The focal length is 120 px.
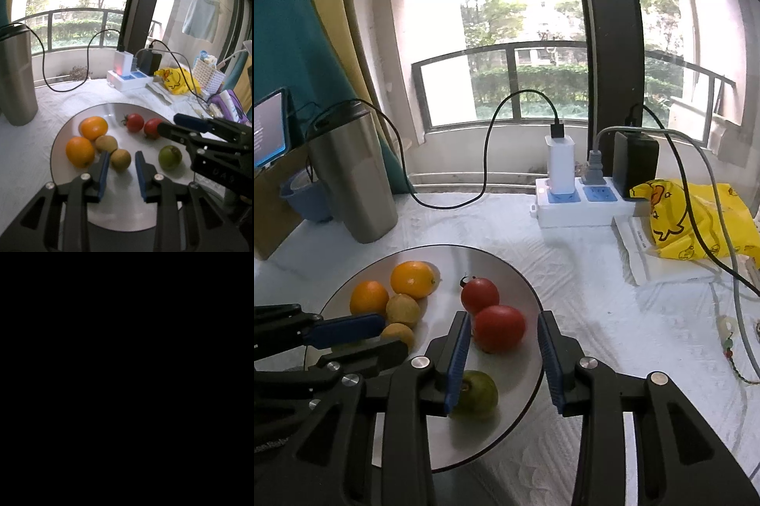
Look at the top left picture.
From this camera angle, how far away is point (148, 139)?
0.18m

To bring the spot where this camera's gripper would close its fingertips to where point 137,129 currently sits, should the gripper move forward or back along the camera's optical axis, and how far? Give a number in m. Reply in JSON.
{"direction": "forward", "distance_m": 0.045}

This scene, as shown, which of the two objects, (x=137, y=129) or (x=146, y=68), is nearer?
(x=137, y=129)

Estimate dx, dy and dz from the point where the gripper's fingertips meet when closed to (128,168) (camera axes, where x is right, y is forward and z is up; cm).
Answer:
(0.9, 1.3, -2.0)

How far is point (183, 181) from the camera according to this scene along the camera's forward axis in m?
0.12

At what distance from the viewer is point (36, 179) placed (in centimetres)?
10.7

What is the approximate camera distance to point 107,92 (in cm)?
25.9

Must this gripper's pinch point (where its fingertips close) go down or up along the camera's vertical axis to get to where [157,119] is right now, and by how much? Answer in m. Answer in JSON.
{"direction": "up", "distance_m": 0.044}

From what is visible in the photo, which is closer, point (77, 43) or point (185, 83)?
point (185, 83)

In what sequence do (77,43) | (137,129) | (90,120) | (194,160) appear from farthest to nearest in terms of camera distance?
(77,43)
(137,129)
(90,120)
(194,160)

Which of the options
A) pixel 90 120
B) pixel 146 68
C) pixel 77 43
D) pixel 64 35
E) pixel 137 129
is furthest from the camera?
pixel 77 43

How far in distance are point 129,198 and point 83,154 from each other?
0.237ft

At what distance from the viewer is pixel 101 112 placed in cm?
17.8

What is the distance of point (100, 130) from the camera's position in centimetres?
14.8

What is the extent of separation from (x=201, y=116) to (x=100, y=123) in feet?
0.85

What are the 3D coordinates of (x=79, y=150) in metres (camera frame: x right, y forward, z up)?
(-0.049, 0.117, -0.026)

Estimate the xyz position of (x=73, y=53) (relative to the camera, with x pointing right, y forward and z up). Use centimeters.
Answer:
(-71.4, 130.9, 101.8)

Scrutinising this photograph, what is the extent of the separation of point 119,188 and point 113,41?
6.735 feet

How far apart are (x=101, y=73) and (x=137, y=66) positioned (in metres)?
1.59

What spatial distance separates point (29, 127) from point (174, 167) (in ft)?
0.77

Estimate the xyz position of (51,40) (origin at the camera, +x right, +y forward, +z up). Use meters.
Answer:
(-1.007, 1.062, 1.170)

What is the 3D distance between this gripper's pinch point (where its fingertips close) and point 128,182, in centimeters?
3.5

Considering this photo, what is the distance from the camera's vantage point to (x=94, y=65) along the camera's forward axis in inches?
61.94

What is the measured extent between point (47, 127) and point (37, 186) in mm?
98

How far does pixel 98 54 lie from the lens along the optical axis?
1489 mm

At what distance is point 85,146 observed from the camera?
0.12m

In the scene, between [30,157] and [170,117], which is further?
[170,117]
